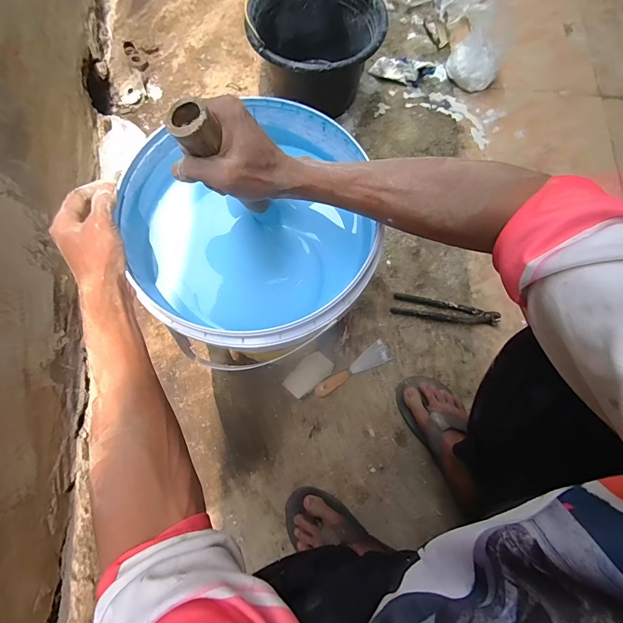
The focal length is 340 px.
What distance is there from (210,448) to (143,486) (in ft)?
1.318

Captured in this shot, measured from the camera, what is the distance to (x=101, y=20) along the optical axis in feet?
2.951

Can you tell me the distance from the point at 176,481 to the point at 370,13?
98.1 centimetres

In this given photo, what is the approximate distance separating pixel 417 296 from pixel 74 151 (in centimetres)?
81.3

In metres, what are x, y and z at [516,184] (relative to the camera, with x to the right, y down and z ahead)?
(0.165, -0.102, 0.270)

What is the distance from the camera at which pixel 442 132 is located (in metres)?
0.857

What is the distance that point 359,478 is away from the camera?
25.06 inches

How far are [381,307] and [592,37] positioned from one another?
107.0cm

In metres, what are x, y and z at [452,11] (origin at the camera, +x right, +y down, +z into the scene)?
(0.399, -0.850, 0.951)

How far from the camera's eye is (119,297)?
0.343m

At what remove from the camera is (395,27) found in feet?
3.169

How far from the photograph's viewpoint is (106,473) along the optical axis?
0.878 feet

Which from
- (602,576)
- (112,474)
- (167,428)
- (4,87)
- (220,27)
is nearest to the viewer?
(602,576)

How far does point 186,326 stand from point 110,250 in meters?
0.106

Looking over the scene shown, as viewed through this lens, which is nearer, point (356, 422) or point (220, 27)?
point (356, 422)

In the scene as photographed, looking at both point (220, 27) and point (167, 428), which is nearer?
point (167, 428)

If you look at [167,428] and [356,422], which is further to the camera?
[356,422]

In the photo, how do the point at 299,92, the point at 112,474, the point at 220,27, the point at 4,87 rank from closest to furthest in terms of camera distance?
the point at 112,474 → the point at 4,87 → the point at 299,92 → the point at 220,27

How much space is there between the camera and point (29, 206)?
58.8 cm

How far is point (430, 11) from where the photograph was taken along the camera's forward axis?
0.950 meters

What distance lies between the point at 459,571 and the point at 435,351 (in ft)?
1.537

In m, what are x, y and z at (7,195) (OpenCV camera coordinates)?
(-0.491, -0.188, 0.543)

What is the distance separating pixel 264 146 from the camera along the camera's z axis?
1.022 feet
